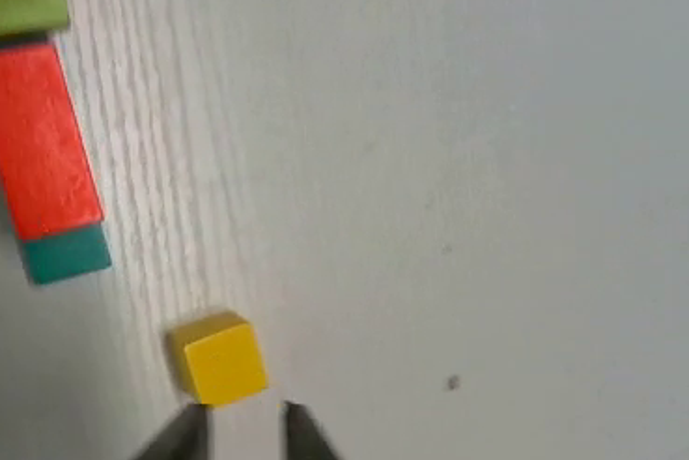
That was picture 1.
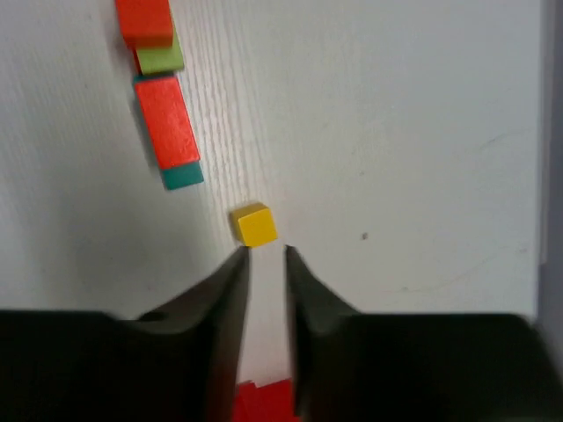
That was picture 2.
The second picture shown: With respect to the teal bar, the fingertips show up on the right side of the frame.
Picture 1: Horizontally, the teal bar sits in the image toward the left.
